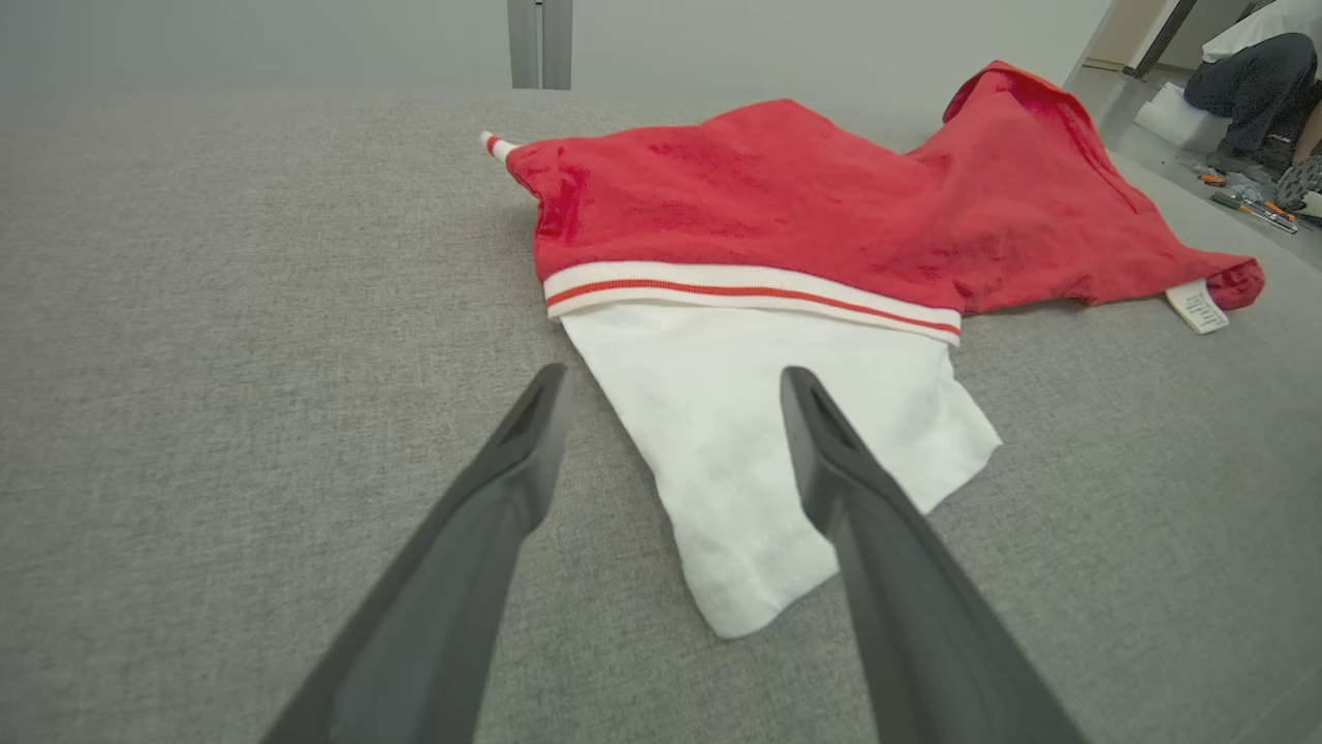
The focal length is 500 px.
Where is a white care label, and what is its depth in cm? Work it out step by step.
Position in the image: (1191, 301)
Opposite edges: (1183, 284), (1211, 331)
Apparent size = sqrt((1211 - 1183)^2 + (331 - 284)^2) = 55 px
Actual size ≈ 3.0 cm
Distance = focal length * actual size / apparent size = 500 * 3.0 / 55 = 27.3 cm
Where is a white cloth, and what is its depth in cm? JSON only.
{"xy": [686, 360], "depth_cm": 16.1}
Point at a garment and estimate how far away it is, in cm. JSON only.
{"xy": [759, 246], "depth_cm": 19.2}
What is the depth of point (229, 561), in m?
0.120
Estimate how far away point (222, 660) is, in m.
0.108
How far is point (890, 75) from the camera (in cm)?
81.8
